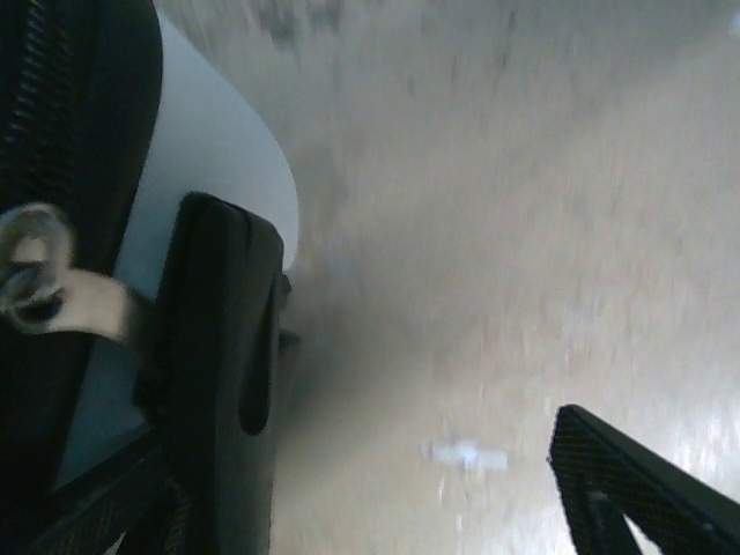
Question: What is the depth value of the black block at (220,347)?
Answer: 80 millimetres.

Question: Find the real distance, not the image one, between the black block at (220,347) and pixel (316,81).
Answer: 203 millimetres.

Question: Say the depth of pixel (487,293).
Answer: 211 millimetres.

Question: how far apart pixel (56,401) and pixel (679,353)
Answer: 222 millimetres.

Question: Along the viewing direction, how far away is pixel (575,278)?
Answer: 207 millimetres.

Question: Need depth of pixel (47,274) from the camera.
Answer: 65 millimetres.

Question: Pixel (575,278) from pixel (47,274), distance?
Answer: 200 millimetres.

Question: For the log: distance between pixel (300,117) and pixel (487,293)?
Answer: 135 millimetres.

